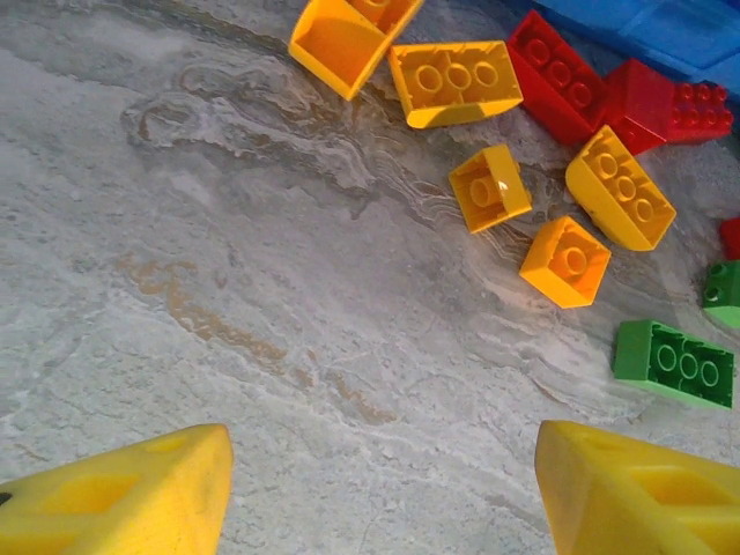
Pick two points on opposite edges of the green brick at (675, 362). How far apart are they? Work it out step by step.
Real size ≈ 3.0 cm
Edges: (669, 388), (684, 333)
Size in pixels = √((684 - 669)² + (388 - 333)²) = 57 px
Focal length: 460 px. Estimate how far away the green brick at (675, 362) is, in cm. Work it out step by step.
Distance from the camera = focal length × real size / size in pixels = 460 × 3.0 / 57 = 24.2 cm
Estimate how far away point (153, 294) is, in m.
0.169
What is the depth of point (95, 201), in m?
0.167
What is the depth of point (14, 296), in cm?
15.3
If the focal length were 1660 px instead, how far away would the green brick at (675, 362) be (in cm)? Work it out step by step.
Distance from the camera = focal length × real size / size in pixels = 1660 × 3.0 / 57 = 87.4 cm
